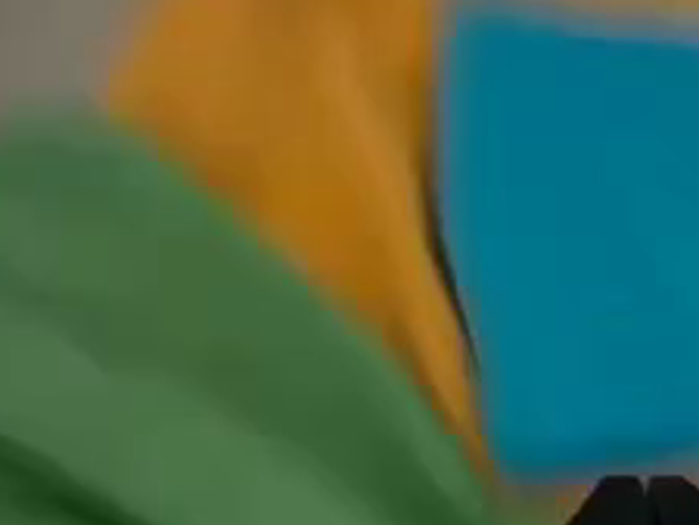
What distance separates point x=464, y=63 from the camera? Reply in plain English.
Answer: Measured from the camera, point x=464, y=63 is 32.2 cm away.
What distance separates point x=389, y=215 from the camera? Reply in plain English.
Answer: Measured from the camera, point x=389, y=215 is 31.2 cm away.
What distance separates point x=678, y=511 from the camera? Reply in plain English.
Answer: Measured from the camera, point x=678, y=511 is 8.8 cm away.
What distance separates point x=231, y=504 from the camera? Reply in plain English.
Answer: Measured from the camera, point x=231, y=504 is 25.6 cm away.
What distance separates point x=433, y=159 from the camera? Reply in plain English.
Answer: Measured from the camera, point x=433, y=159 is 32.3 cm away.
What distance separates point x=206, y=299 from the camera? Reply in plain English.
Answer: Measured from the camera, point x=206, y=299 is 30.3 cm away.
